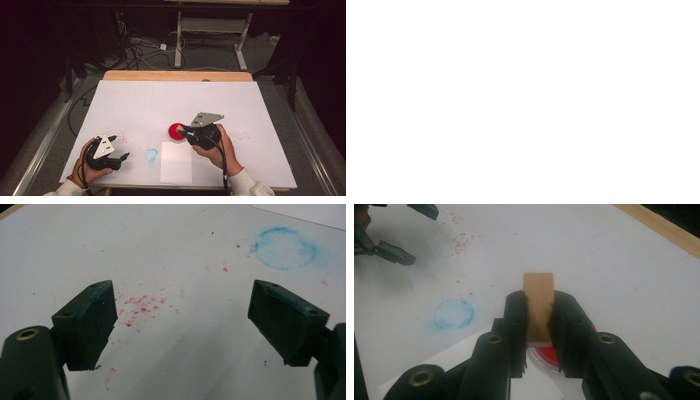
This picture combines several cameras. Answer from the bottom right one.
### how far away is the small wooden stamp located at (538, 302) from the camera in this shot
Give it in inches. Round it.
4

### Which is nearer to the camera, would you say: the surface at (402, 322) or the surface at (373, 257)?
surface at (402, 322)

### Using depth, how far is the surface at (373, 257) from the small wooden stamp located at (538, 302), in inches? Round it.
12

